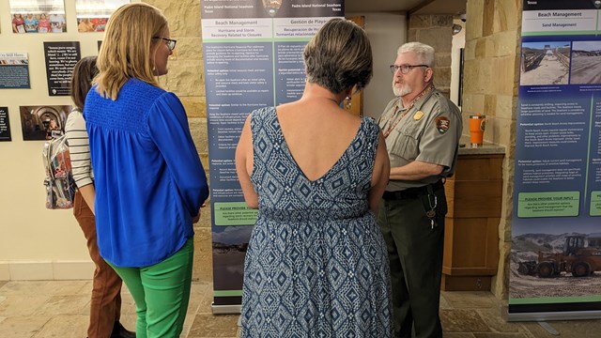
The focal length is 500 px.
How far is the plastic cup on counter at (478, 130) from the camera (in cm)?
332.6
